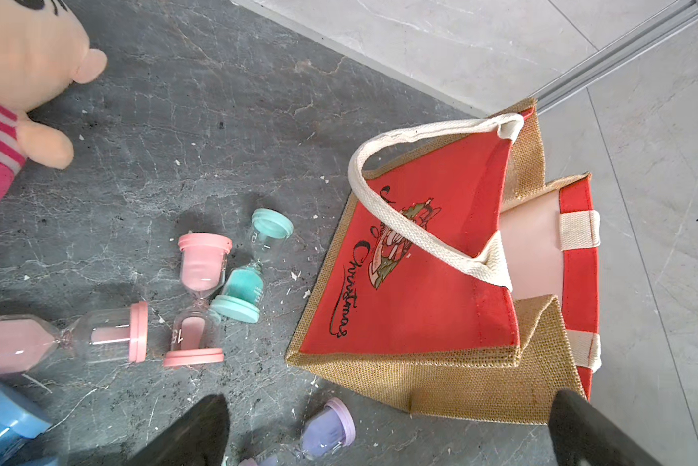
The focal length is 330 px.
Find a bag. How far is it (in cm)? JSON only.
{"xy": [414, 328], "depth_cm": 25.7}
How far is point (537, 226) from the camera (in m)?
0.354
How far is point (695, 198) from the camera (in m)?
0.557
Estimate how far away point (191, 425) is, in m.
0.080
